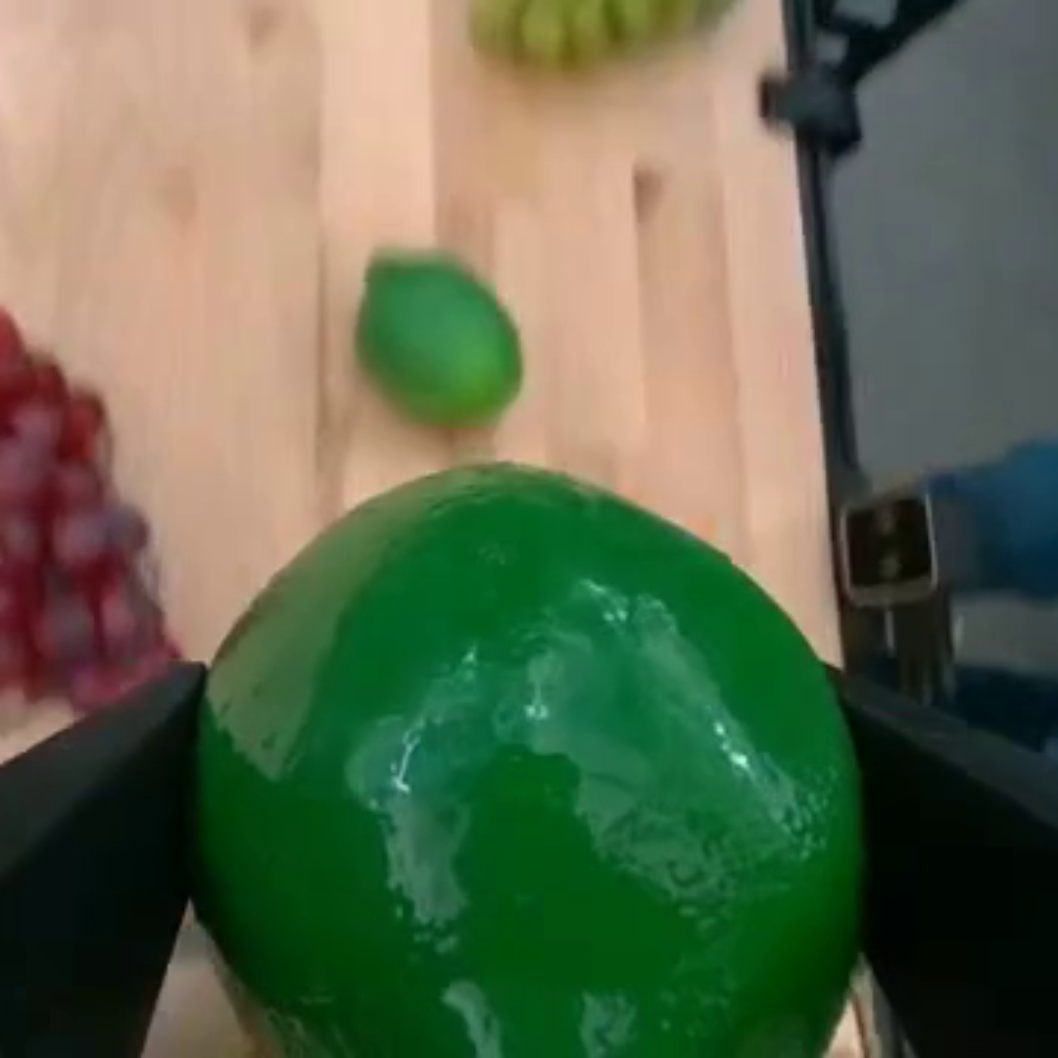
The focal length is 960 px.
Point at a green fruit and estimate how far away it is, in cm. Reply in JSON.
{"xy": [530, 803], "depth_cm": 6.9}
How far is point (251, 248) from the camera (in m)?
0.353
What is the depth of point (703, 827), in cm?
7.0
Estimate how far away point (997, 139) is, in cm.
168.2
